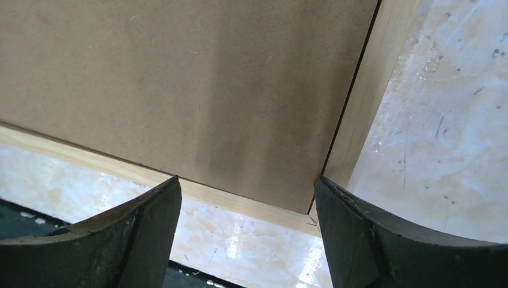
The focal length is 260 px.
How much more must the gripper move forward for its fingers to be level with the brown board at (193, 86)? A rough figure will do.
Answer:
5 cm
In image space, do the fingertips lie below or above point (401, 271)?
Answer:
above
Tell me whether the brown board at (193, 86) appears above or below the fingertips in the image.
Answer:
above
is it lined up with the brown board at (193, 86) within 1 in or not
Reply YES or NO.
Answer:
NO
